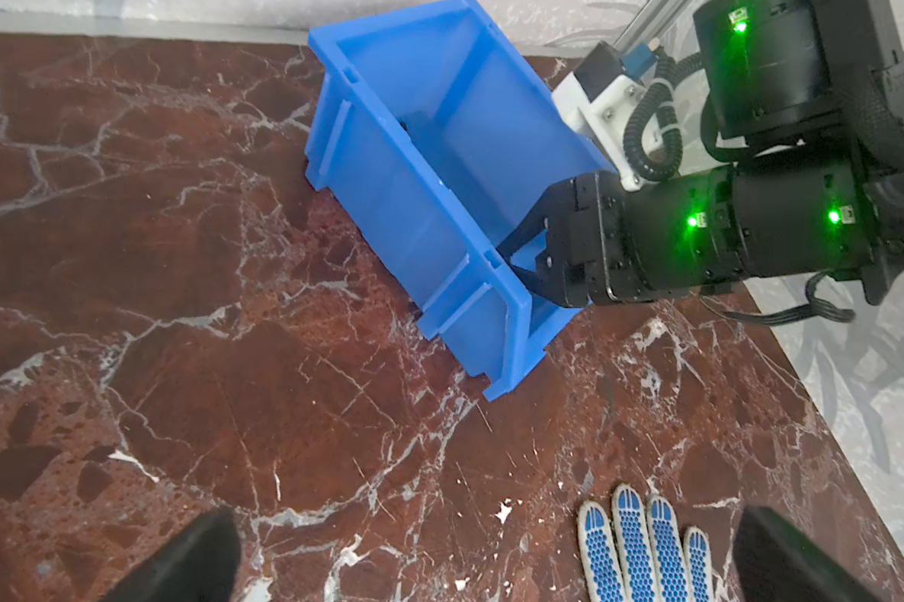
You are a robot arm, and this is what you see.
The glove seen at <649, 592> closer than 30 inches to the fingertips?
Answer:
Yes
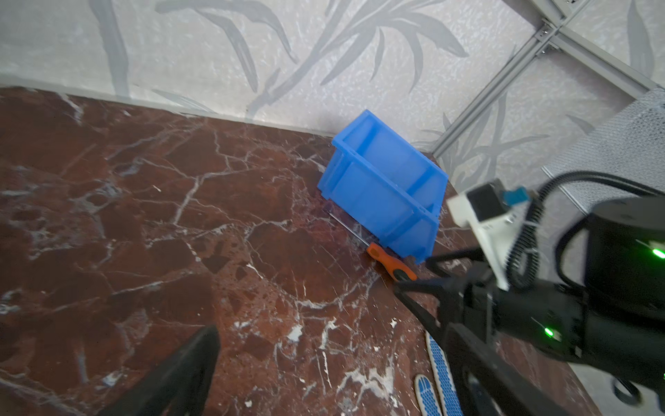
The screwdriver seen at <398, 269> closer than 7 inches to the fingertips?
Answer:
No
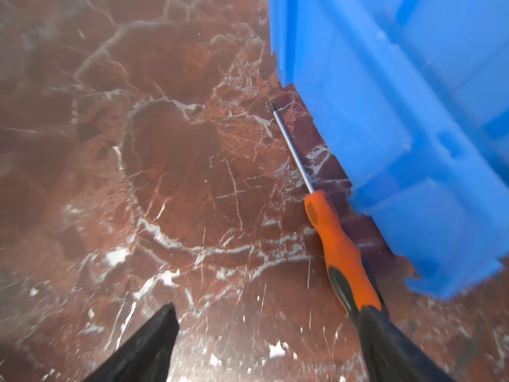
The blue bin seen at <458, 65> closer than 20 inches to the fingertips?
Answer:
Yes
